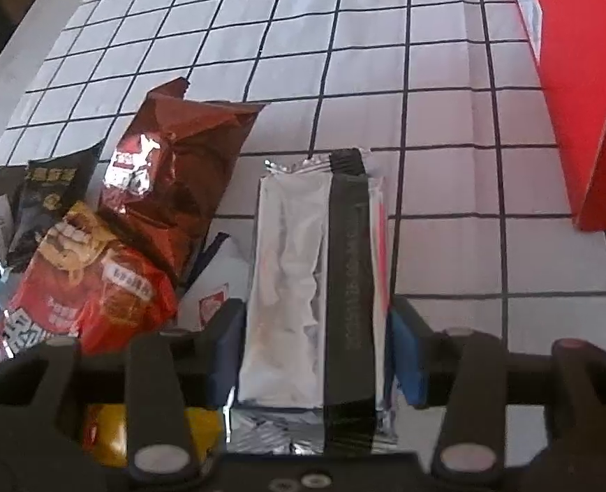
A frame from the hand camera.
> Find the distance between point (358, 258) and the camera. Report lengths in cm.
14.8 cm or so.
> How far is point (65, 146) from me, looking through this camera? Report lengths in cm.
Roughly 32.8 cm.
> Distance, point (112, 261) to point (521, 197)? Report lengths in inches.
The distance is about 7.2 in.
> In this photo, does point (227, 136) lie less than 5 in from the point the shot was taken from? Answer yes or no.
no
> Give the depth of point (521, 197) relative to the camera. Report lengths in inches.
Roughly 8.6 in.
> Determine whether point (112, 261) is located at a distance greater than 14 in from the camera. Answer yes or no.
no
